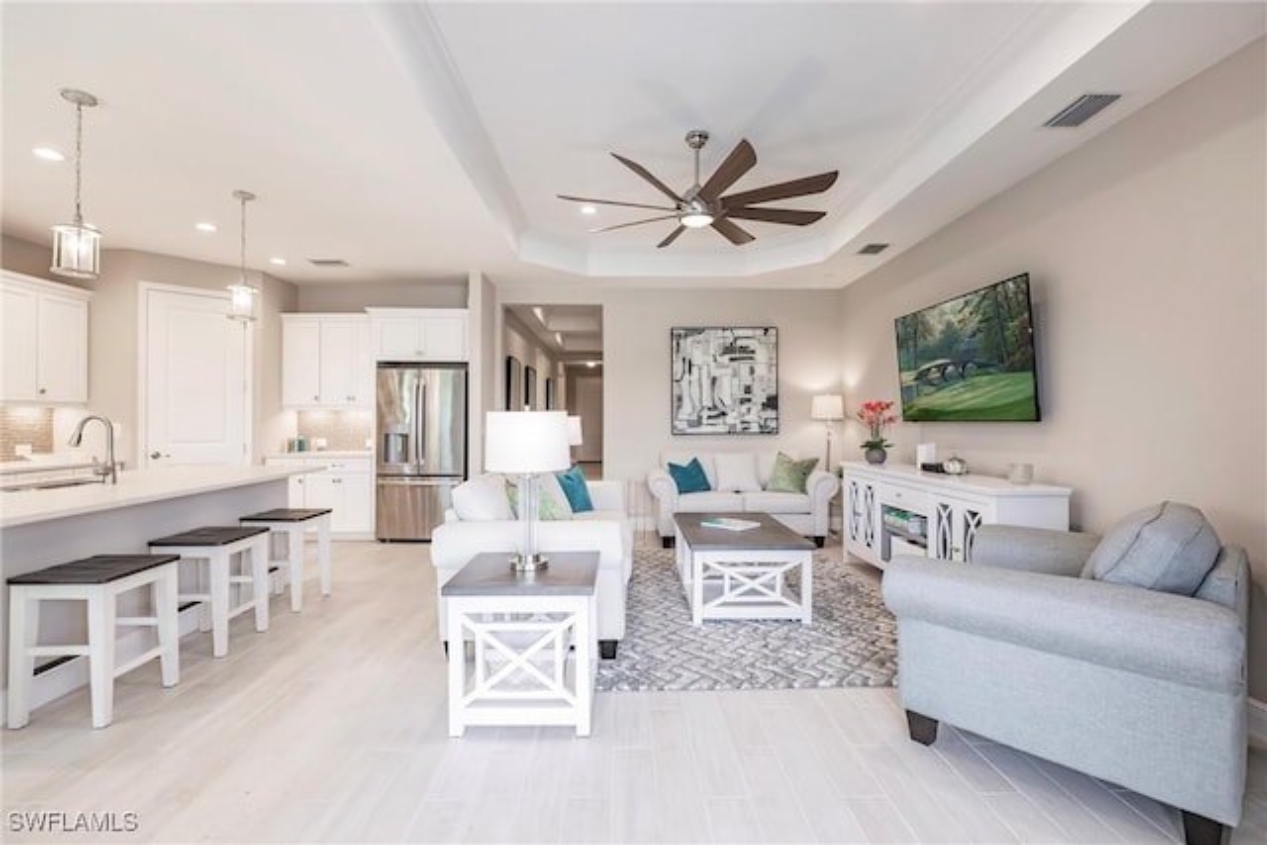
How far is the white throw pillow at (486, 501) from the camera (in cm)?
306.2
